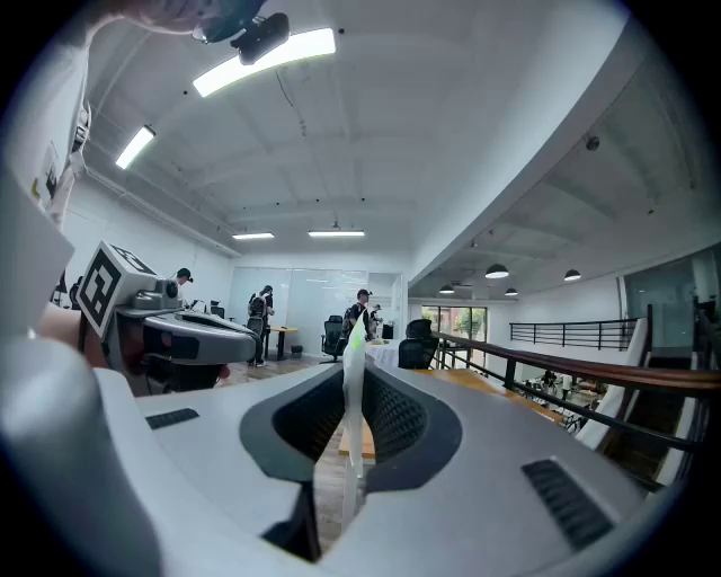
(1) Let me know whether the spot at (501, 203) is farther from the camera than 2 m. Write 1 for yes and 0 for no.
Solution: 0
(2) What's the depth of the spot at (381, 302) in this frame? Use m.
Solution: Its depth is about 4.732 m.
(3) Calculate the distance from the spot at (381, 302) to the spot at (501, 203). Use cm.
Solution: Roughly 387.6 cm.
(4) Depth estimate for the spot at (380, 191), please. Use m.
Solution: About 3.246 m from the camera.
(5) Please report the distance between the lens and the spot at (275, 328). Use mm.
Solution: That's 3539 mm.
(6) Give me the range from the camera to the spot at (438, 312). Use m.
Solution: Somewhere near 6.979 m.
